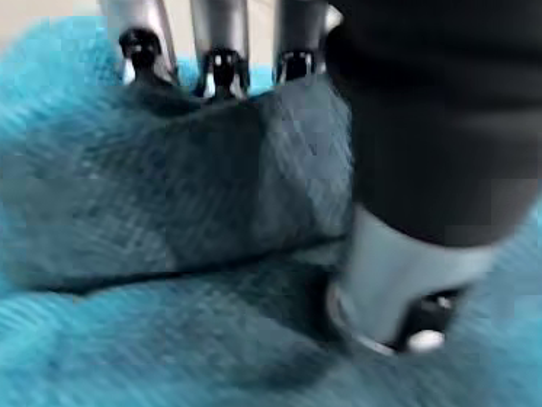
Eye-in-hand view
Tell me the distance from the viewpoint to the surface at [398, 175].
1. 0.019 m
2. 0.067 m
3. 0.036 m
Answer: 2
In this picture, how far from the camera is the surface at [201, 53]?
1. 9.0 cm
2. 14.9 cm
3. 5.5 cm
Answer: 2
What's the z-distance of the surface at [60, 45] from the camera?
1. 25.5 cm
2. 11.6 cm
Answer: 2
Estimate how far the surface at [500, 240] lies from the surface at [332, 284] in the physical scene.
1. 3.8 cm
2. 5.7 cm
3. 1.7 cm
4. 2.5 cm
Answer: 1
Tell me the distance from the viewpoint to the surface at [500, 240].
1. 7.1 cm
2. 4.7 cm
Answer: 1
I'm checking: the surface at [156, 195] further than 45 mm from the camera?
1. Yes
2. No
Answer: 1
